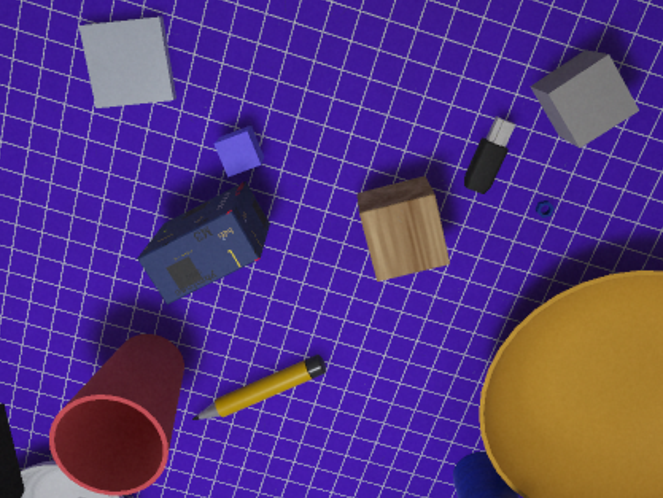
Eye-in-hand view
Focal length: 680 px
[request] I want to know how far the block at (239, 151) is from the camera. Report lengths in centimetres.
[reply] 41.1 centimetres
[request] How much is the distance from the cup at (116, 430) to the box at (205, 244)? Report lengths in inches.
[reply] 6.2 inches
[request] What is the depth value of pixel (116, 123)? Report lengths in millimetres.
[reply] 427 millimetres
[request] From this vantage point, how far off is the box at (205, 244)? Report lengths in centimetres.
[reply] 38.3 centimetres
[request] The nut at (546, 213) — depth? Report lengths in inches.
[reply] 17.5 inches
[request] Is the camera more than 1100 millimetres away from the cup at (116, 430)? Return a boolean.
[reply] False
